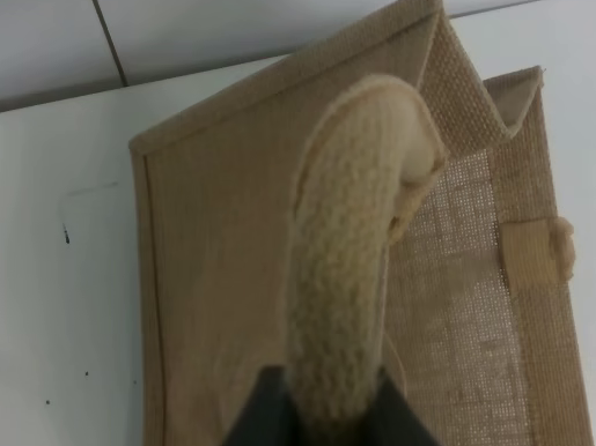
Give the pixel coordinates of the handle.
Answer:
(350,276)

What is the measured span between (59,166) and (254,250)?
0.214m

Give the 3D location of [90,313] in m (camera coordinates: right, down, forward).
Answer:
(-0.151, 0.066, 0.514)

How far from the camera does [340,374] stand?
0.091 meters

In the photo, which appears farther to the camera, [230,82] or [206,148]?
[230,82]

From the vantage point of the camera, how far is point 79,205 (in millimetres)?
537

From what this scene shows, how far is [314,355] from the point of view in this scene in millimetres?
91

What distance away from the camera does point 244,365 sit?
16.12 inches

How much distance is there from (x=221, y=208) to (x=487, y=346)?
0.181 m

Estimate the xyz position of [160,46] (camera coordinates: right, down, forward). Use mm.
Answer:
(-109, -140, 565)

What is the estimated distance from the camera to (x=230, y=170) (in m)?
0.437

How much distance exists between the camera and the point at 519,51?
0.585 metres

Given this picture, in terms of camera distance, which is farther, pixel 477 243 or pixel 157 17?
pixel 157 17

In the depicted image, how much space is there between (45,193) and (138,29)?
14.3 centimetres

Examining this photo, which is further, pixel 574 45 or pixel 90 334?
pixel 574 45

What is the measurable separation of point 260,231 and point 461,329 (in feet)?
0.438

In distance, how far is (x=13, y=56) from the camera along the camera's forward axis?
1.760ft

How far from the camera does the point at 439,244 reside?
432 mm

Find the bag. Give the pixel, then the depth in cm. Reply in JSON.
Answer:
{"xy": [226, 265], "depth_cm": 43.1}
